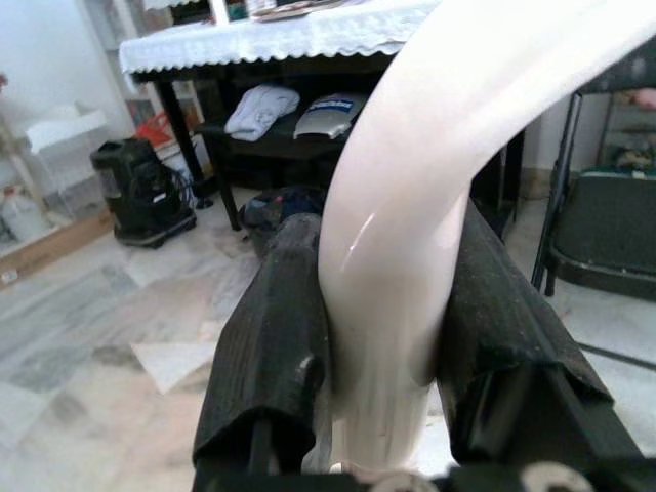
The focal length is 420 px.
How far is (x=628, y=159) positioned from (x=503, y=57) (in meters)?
1.446

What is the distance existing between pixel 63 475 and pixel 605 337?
121.2cm

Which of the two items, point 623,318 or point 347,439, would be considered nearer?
point 347,439

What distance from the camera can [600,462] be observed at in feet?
0.208

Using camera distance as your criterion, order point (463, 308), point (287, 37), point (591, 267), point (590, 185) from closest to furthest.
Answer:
point (463, 308) < point (591, 267) < point (590, 185) < point (287, 37)

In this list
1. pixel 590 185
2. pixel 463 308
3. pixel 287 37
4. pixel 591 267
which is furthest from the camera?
pixel 287 37

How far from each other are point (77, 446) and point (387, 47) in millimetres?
1156

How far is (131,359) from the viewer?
110.6 cm

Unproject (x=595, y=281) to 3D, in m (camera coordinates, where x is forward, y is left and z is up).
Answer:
(0.634, -0.406, -0.072)

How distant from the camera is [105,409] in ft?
3.224

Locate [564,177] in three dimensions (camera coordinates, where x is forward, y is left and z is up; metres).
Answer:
(0.852, -0.482, 0.116)

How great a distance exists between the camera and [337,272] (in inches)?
2.44

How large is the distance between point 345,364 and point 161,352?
117.3 cm

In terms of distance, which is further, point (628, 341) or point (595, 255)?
point (628, 341)

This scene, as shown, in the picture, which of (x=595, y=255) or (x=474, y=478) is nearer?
(x=474, y=478)

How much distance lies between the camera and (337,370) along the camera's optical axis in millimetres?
70

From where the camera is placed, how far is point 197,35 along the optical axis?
129.6 centimetres

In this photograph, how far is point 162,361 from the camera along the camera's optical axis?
1.081 meters

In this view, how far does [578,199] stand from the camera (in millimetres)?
819

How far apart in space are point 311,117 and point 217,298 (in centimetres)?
60.6

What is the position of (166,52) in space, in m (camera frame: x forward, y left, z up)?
(1.395, 0.545, 0.609)

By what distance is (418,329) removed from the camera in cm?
6.5

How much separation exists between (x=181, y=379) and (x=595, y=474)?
1086mm
